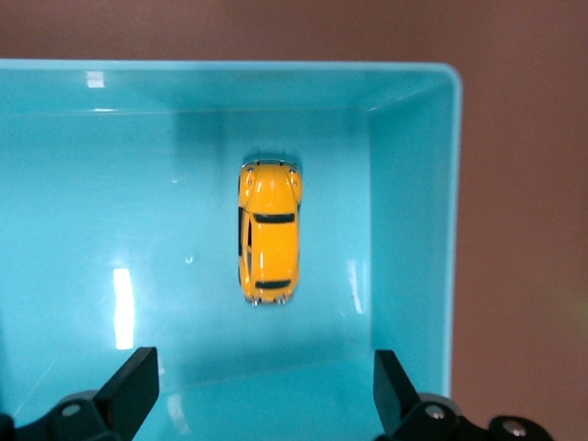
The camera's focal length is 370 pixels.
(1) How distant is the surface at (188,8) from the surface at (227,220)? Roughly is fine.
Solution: 16 cm
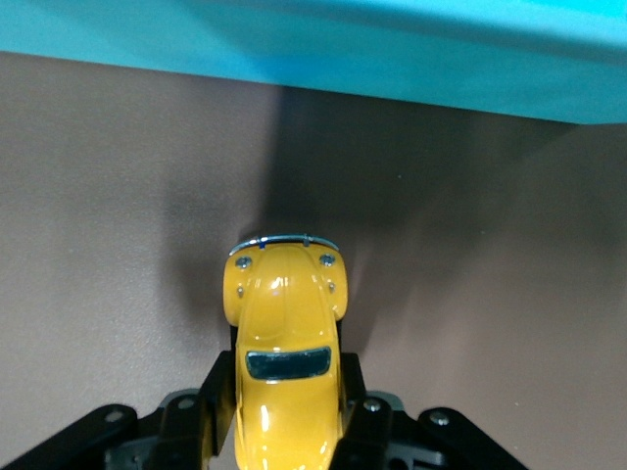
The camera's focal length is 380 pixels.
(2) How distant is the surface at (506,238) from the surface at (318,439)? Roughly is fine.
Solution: 12 cm
